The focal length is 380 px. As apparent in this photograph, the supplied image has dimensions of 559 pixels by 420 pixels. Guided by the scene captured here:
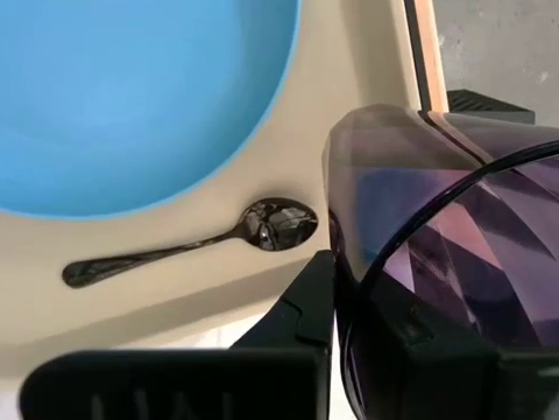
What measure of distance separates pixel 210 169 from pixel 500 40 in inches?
47.32

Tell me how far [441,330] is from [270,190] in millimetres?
202

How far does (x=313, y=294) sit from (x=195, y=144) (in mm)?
186

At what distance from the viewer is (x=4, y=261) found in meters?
0.25

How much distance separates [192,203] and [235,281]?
0.06m

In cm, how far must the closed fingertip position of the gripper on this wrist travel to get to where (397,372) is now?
4.8

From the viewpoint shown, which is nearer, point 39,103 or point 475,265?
point 475,265

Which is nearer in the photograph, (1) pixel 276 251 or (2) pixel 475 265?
(2) pixel 475 265

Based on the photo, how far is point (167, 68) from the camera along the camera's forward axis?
0.23m

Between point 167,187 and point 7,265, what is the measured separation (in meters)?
0.12

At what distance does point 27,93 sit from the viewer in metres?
0.23

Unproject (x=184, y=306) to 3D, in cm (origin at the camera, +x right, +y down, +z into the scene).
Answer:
(-6.5, 6.6, 26.8)

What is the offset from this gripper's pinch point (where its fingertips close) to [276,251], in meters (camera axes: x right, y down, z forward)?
(-0.021, 0.010, 0.155)

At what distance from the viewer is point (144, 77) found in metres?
0.23

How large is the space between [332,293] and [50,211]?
20.8 cm

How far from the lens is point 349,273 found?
9.0cm

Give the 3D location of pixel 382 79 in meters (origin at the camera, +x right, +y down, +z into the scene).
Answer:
(0.069, -0.086, 0.247)

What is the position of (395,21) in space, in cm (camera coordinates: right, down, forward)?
(7.5, -12.1, 23.7)

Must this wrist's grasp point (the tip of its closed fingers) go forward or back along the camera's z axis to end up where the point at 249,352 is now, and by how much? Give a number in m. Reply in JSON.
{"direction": "back", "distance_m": 0.071}

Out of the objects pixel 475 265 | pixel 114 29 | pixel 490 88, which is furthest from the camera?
pixel 490 88

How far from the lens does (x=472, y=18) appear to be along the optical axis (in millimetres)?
1056

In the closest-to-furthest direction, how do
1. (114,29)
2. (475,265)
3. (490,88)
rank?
(475,265), (114,29), (490,88)

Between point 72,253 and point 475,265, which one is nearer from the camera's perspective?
point 475,265

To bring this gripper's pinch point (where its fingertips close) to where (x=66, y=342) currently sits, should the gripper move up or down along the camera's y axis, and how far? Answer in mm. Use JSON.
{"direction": "down", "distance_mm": 71}

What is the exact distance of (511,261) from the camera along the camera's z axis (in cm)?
12.0

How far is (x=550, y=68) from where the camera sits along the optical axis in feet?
3.68

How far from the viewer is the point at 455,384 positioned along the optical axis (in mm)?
42
